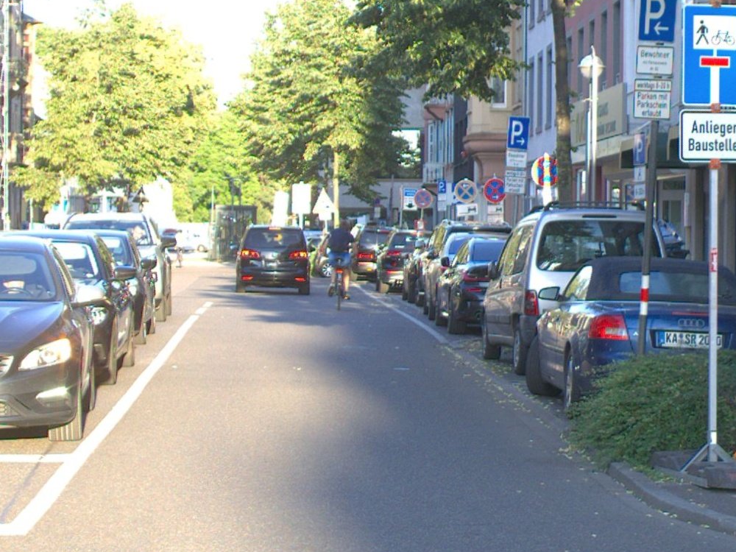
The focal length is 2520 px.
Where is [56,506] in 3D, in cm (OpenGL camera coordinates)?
(-164, -121, -1332)

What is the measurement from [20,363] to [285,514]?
14.1 feet

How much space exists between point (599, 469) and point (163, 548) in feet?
16.7

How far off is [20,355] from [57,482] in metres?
2.63

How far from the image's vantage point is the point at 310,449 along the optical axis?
56.4 feet

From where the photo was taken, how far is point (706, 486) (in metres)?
14.9

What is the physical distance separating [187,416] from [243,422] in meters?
0.78

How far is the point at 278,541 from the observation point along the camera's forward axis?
1212cm

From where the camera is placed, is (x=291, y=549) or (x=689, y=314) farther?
(x=689, y=314)

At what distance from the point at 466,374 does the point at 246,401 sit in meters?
4.39

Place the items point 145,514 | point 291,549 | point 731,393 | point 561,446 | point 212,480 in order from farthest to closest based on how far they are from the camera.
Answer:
point 561,446, point 731,393, point 212,480, point 145,514, point 291,549

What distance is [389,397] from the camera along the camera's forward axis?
21.9 metres

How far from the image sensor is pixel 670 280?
21379 millimetres

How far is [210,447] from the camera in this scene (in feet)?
55.8

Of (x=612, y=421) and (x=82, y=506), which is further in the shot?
(x=612, y=421)

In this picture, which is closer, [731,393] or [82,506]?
[82,506]

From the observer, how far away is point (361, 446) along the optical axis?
1741 centimetres

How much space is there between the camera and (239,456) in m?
16.5

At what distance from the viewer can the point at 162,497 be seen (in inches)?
550

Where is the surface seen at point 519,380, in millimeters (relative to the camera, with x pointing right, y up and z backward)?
(1513, -1034, -25077)

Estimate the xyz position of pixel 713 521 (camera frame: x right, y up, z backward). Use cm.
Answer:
(188, -133, -1368)

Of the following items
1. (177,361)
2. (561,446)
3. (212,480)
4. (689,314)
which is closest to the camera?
(212,480)

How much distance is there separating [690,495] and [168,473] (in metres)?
3.21
